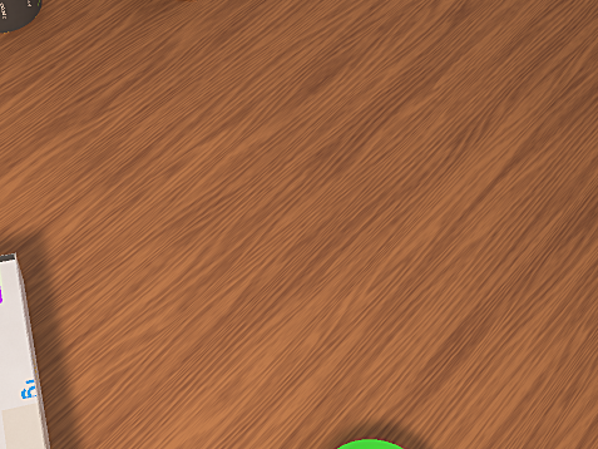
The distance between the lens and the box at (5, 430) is 0.46 meters.
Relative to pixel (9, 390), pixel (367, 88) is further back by 0.21 meters.
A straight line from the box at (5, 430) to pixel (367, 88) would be 0.39 meters long.
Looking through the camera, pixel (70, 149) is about 0.61 meters away.
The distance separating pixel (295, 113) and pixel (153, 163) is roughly 0.12 meters.
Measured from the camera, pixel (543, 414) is 0.56 meters away.
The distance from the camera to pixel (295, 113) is 0.66 meters.
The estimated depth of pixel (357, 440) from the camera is 0.51 meters.
